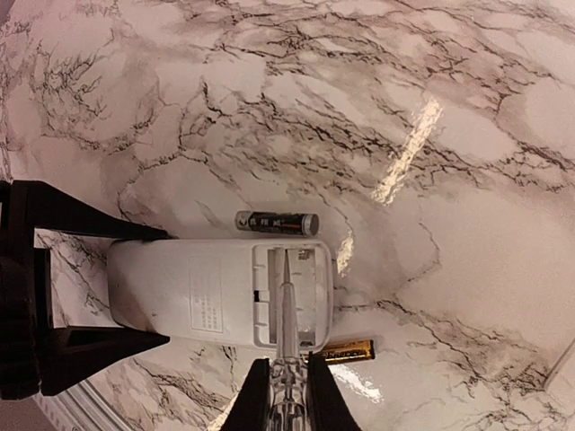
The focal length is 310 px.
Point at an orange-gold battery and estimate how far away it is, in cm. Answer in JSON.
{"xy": [356, 350], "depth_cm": 13.6}
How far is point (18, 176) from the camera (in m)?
0.237
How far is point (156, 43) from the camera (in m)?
0.188
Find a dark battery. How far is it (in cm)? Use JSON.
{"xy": [304, 224], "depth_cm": 14.6}
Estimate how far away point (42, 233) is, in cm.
21.8
